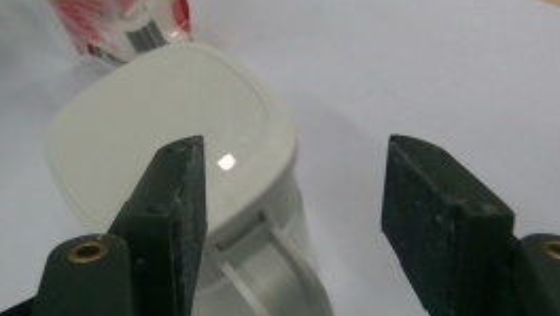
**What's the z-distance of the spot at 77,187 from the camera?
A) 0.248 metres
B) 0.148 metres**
B

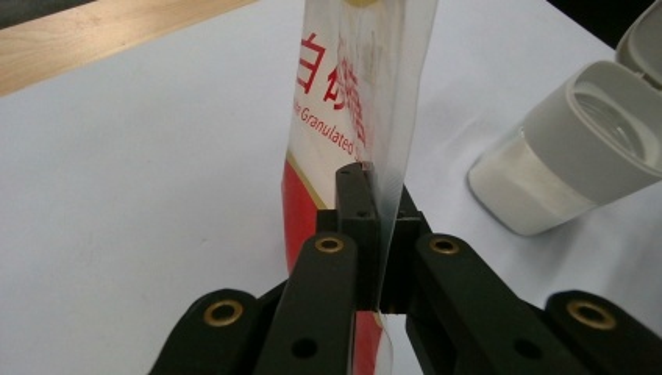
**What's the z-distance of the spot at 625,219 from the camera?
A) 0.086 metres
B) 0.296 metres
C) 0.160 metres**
B

